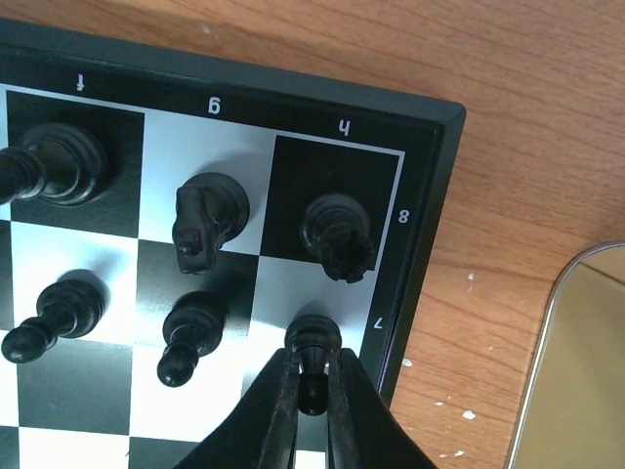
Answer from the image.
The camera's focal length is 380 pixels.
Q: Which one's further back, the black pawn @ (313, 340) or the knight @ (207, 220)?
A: the black pawn
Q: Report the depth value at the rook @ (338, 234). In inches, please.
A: 3 in
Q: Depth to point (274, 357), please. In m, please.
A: 0.08 m
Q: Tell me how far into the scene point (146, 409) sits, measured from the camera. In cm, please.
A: 11 cm
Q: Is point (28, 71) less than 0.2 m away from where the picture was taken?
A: yep
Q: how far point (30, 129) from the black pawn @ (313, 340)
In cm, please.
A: 8 cm
